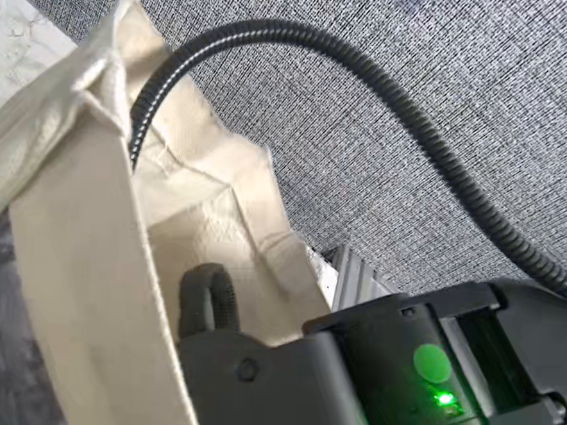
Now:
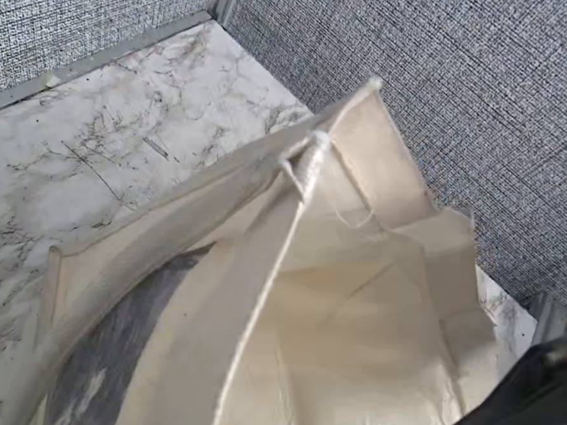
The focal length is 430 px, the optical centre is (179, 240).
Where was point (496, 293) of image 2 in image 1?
[308, 249]
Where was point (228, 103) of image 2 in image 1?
[21, 74]
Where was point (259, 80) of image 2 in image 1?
[59, 48]
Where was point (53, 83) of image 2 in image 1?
out of view
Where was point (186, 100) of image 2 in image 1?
out of view
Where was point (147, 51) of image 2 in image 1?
out of view
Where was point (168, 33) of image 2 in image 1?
out of view
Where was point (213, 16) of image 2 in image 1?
out of view
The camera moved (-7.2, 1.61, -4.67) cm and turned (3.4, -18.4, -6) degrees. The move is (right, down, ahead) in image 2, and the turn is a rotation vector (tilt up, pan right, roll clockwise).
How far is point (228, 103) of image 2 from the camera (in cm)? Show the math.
Match in image 1: (21, 74)
Lens distortion: small, but non-square pixels can throw off triangulation
Estimated depth ≈ 67.6 cm
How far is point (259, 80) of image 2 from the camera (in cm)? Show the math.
Match in image 1: (59, 48)
Lens distortion: small, but non-square pixels can throw off triangulation
Estimated depth ≈ 73.3 cm
